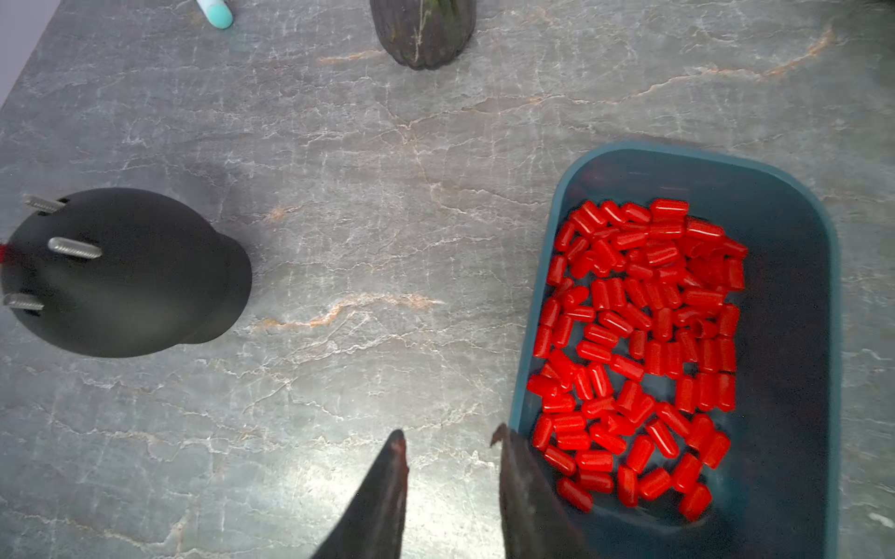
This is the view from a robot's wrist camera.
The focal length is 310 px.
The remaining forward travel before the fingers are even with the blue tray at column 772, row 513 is 4.4 centimeters.
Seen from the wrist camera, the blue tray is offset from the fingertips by 18.8 centimeters right.
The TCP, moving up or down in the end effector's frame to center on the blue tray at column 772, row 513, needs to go 11.3 centimeters down.
